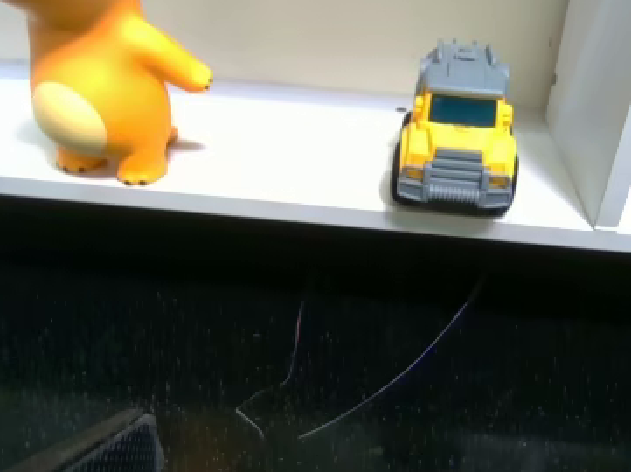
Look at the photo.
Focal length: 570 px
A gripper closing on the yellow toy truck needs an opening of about 2.1 in.
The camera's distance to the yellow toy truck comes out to 10.8 in.
